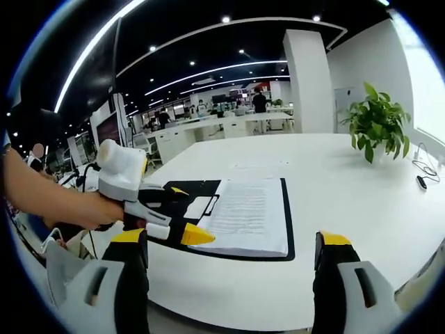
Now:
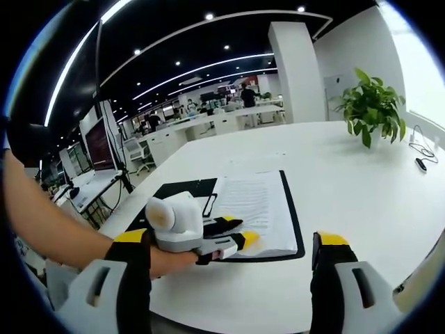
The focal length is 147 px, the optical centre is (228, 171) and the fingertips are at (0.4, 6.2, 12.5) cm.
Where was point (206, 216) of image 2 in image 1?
[206, 214]
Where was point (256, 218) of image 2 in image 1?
[253, 220]
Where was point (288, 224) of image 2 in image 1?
[283, 228]
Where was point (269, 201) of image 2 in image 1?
[267, 206]
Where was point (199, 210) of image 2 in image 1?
[201, 208]
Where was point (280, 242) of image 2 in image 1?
[273, 244]
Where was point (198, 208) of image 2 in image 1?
[200, 206]
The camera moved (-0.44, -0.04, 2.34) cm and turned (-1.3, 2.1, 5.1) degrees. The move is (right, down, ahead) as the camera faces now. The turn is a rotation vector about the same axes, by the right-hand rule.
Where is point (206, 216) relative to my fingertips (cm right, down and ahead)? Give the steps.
Same point in image 1: (206, 214)
Lens distortion: small
Corrected for the turn = (206, 214) rotated by (1.3, -2.1, -5.1) degrees = (204, 213)
Disparity in y = 213 − 216 = -3 px, too small to triangulate
Depth ≈ 35.2 cm
Right of the camera ≈ -5.6 cm
Down from the camera ≈ 11.2 cm
From the fingertips = (right, down, depth) − fingertips = (-5.6, 11.2, 35.2) − (0.4, 6.2, 12.5) = (-6.0, 5.0, 22.7) cm
Between the fingers? no
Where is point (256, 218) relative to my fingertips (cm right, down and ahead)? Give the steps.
Same point in image 1: (253, 220)
Lens distortion: small
Corrected for the turn = (253, 220) rotated by (1.3, -2.1, -5.1) degrees = (251, 214)
Disparity in x = 251 − 256 = -5 px, too small to triangulate
Depth ≈ 30.6 cm
Right of the camera ≈ 6.1 cm
Down from the camera ≈ 10.3 cm
From the fingertips = (right, down, depth) − fingertips = (6.1, 10.3, 30.6) − (0.4, 6.2, 12.5) = (5.7, 4.1, 18.1) cm
Between the fingers? no
